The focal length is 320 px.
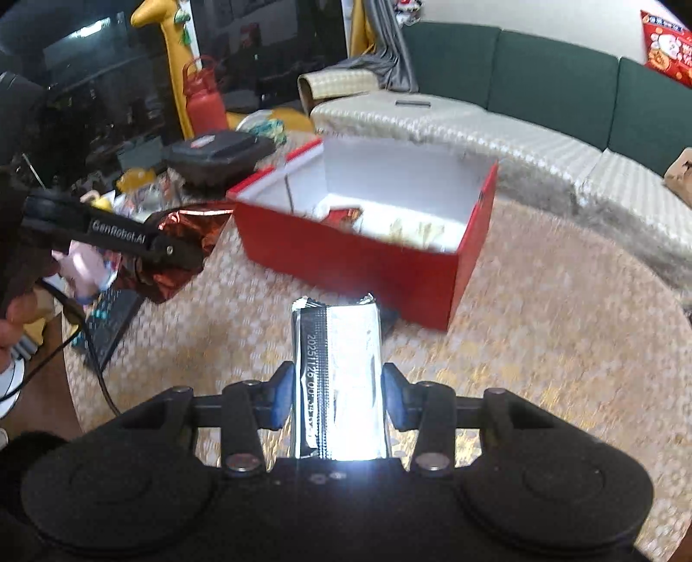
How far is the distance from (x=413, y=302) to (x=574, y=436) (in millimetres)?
251

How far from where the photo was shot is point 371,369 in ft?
0.40

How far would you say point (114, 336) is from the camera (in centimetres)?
33.6

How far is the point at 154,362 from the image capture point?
1.055 feet

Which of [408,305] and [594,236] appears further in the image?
[594,236]

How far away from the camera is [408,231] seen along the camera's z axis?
442 millimetres

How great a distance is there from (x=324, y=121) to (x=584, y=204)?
47.00 inches

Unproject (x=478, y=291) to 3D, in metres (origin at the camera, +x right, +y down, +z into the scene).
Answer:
(0.163, -0.003, 0.352)

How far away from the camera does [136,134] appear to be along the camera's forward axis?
1774mm

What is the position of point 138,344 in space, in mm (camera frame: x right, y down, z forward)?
(-251, 63, 344)

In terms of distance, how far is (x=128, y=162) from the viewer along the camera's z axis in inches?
82.21

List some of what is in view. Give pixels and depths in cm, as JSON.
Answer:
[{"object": "counter", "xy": [541, 346], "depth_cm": 28.6}, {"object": "silver snack pack", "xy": [342, 381], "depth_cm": 11.8}]

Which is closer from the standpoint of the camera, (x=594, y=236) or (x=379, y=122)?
(x=594, y=236)

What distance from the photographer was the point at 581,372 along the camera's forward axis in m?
0.26

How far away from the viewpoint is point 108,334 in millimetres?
336

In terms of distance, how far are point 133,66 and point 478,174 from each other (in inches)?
93.28

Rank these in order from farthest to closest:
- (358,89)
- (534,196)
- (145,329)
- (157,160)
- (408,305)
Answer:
1. (157,160)
2. (358,89)
3. (534,196)
4. (145,329)
5. (408,305)

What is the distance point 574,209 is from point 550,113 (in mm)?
701
